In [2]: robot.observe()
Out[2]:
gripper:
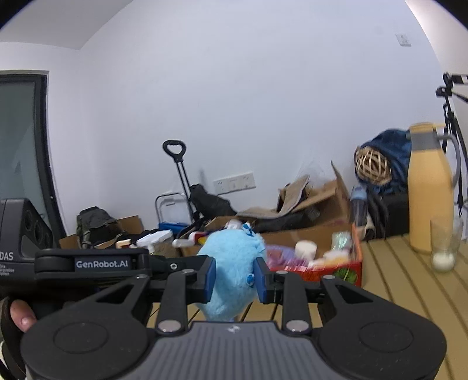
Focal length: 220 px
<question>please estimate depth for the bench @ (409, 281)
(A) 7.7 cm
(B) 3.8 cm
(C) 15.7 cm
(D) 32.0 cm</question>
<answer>D</answer>
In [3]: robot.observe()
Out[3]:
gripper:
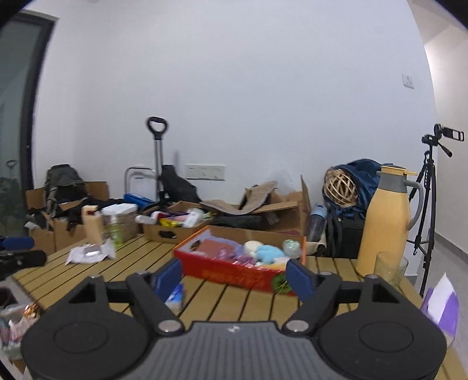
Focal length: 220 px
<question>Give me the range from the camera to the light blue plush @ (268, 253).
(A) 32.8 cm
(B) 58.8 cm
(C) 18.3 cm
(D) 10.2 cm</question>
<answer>B</answer>
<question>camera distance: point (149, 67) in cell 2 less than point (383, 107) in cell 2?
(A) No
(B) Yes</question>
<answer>A</answer>
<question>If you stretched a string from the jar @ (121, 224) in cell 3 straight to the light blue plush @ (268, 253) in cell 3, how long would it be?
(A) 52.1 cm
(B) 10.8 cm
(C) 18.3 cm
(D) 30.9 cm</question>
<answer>A</answer>
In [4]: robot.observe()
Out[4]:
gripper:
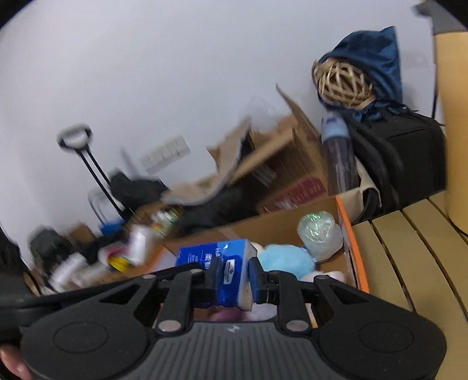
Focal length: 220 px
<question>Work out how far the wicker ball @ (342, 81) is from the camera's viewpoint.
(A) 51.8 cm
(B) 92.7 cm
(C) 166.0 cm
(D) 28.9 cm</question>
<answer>A</answer>
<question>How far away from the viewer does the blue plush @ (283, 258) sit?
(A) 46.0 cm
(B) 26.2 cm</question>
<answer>B</answer>
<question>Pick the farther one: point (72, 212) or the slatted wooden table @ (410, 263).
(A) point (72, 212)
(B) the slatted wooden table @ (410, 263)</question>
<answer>A</answer>
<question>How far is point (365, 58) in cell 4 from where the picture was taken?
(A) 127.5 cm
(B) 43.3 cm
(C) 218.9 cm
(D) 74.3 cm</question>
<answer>B</answer>
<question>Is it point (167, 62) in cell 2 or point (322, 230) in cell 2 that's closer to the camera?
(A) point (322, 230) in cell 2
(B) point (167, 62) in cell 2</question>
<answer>A</answer>
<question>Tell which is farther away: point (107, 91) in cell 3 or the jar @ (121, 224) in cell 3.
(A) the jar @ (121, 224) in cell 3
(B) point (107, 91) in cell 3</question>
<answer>B</answer>
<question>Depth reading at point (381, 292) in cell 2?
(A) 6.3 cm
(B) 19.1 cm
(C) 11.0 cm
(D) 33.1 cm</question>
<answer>D</answer>
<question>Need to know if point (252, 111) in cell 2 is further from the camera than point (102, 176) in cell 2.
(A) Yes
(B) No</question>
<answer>B</answer>
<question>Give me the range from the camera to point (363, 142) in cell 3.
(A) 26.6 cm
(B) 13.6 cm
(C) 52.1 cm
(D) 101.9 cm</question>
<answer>D</answer>
